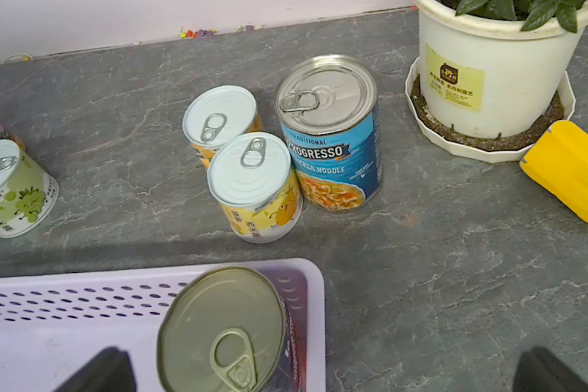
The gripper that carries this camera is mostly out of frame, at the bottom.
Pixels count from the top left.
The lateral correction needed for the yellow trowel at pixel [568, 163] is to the right.
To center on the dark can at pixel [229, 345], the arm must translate left.
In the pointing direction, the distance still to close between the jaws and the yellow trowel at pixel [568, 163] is 25.8 centimeters.
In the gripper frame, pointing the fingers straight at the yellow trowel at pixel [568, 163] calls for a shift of 22.0 centimeters right and 9.1 centimeters down.
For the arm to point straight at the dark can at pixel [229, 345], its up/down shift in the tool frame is 10.4 centimeters down.
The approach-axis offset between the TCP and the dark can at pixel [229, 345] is 9.0 centimeters.
